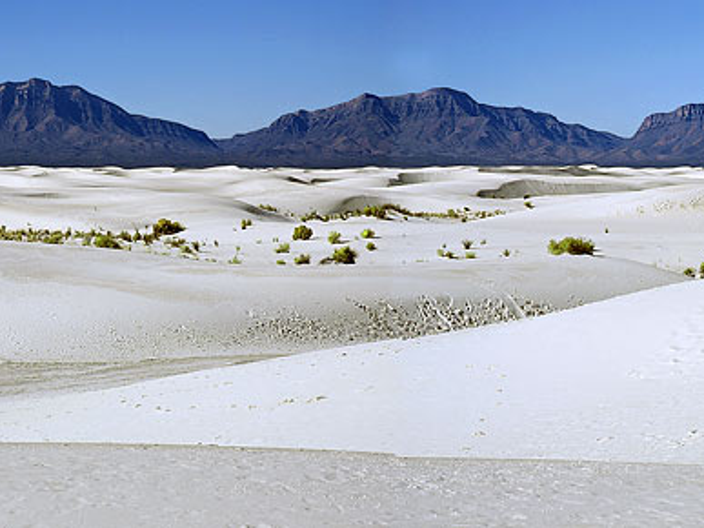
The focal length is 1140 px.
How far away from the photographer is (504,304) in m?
20.2

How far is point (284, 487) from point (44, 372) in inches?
402

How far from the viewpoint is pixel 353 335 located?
18.5m

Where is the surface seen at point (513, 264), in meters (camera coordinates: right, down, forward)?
(3.28, 0.02, 22.93)

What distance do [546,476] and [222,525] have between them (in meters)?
2.21

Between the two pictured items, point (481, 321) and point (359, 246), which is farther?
point (359, 246)

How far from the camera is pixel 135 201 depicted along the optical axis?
4870 centimetres

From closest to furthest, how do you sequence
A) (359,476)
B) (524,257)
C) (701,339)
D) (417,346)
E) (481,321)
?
(359,476) → (701,339) → (417,346) → (481,321) → (524,257)

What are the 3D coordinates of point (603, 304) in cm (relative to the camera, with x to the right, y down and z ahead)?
(324, 53, 1450)

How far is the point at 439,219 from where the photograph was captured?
45300mm

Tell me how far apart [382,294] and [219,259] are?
827 centimetres

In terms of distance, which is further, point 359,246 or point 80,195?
point 80,195

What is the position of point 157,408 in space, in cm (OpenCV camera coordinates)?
(-201, 151, 1214)

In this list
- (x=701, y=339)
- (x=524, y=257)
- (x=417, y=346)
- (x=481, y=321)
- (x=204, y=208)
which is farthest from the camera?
(x=204, y=208)

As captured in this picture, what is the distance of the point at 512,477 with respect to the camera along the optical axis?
6.85 meters

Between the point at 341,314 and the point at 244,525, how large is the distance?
13.5 meters

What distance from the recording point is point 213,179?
73985 millimetres

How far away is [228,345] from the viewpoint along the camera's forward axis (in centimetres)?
1777

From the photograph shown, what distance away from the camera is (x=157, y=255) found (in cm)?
2463

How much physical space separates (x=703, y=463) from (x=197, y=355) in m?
10.6

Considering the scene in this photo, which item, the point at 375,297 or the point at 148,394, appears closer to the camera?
the point at 148,394

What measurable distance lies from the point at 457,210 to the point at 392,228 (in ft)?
63.1

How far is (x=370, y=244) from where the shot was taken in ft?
93.4
